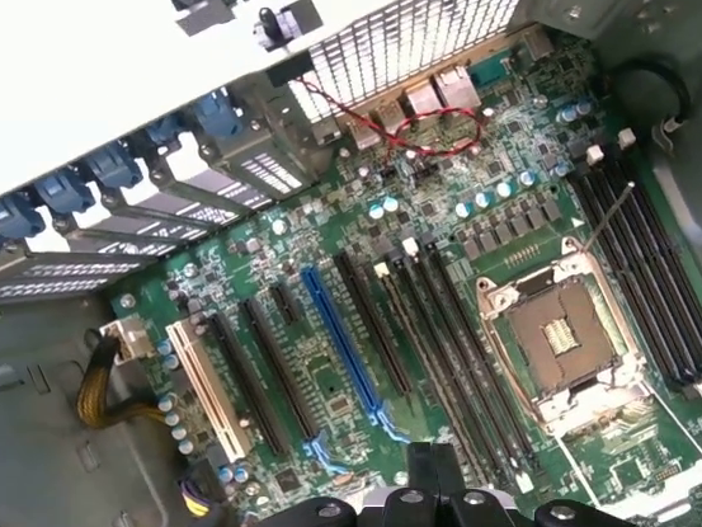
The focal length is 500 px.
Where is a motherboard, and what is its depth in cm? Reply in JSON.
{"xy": [500, 300], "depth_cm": 29.0}
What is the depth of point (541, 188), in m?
0.293
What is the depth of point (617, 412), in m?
0.294
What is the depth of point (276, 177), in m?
0.241
